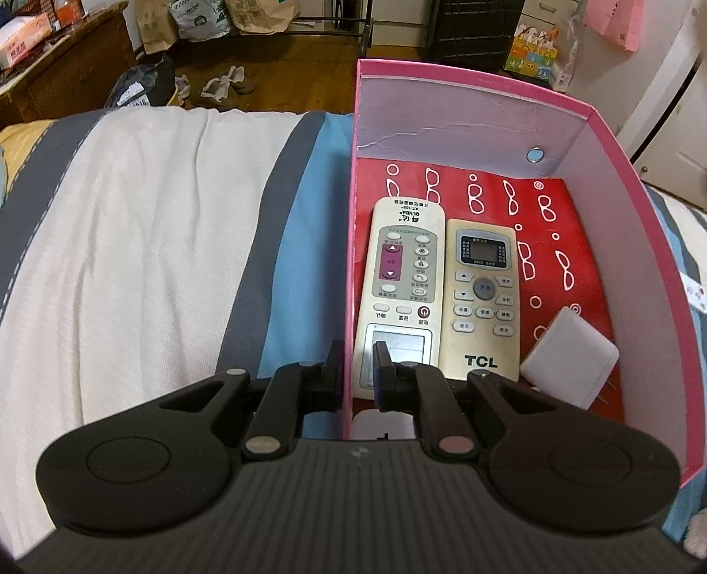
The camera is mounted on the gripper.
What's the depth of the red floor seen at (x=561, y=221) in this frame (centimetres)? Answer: Close to 24.5 centimetres.
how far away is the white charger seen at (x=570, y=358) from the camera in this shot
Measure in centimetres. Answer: Somewhere near 17.5 centimetres.
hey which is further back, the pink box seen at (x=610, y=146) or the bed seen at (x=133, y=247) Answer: The bed is deeper.
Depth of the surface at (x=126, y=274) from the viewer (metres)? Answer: 0.227 metres from the camera.
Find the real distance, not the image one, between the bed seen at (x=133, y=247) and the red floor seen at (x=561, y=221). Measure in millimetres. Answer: approx 372 millimetres
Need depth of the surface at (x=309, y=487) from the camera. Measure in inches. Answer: It's 1.9 inches away.
